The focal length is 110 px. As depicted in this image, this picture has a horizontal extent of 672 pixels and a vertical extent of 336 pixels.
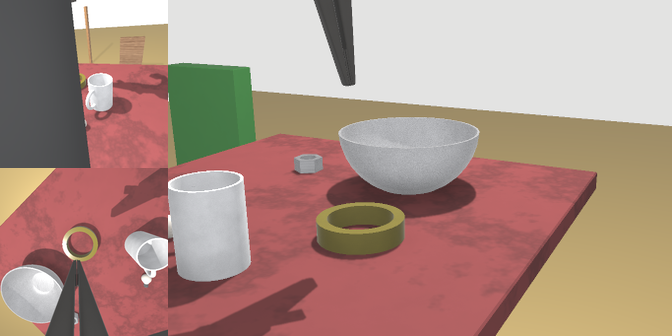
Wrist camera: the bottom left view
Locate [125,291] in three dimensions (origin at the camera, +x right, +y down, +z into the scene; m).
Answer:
(0.136, 0.129, 0.375)

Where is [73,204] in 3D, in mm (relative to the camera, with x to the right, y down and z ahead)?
(-29, -130, 299)

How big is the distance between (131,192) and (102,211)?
79 mm

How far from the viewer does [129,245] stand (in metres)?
0.286

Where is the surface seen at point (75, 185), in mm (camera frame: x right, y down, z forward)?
(-23, -172, 284)

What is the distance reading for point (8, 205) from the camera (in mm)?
1025

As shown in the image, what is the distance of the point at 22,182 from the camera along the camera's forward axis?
0.953 m

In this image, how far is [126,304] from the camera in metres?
0.391

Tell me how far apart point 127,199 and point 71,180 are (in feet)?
0.498

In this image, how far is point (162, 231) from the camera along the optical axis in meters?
0.307

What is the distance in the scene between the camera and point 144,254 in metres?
0.320

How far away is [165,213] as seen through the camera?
0.293 meters

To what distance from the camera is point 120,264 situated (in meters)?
0.346

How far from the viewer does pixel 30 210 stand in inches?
12.29

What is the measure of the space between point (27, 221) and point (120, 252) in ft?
0.954
